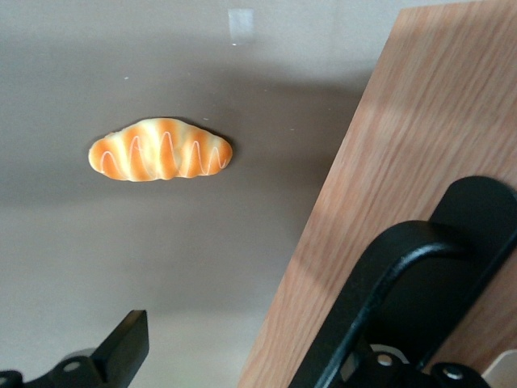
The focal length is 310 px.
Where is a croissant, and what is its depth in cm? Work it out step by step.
Location: (161, 151)
Opposite edges: (88, 154), (229, 143)
Span in pixels = sqrt((229 - 88)**2 + (154 - 143)**2) = 141 px
Real span ~ 13.5 cm
Distance = focal length * real span / span in pixels = 310 * 13.5 / 141 = 29.7 cm
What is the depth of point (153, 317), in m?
0.433
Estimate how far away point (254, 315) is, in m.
0.481
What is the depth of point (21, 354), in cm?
40.7
